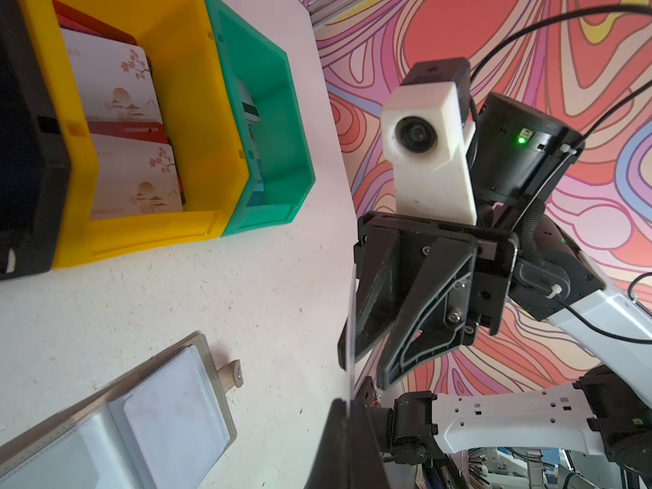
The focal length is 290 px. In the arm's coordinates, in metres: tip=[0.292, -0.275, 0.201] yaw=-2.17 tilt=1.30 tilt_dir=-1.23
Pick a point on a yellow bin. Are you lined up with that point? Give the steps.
Yellow bin: at (197, 112)
Going straight down, the gripper lands at: (47, 412)
Gap right in the picture ≈ 0.007 m
Gap up in the picture ≈ 0.206 m
Picture right, in the arm's axes = (cos(yaw), sin(yaw)) = (cos(-2.17), sin(-2.17)) = (-0.564, -0.826)
Picture up, in the arm's axes = (-sin(yaw), cos(yaw)) = (0.826, -0.564)
Move = gap right * picture right + gap up * picture up = 0.007 * (-0.564, -0.826) + 0.206 * (0.826, -0.564) = (0.166, -0.122) m
Goal = tip + move = (0.292, -0.275) + (0.166, -0.122) = (0.458, -0.397) m
Distance to move = sqrt(0.166^2 + (-0.122)^2) = 0.206 m
Lined up (within 0.02 m)? 0.206 >= 0.02, so no
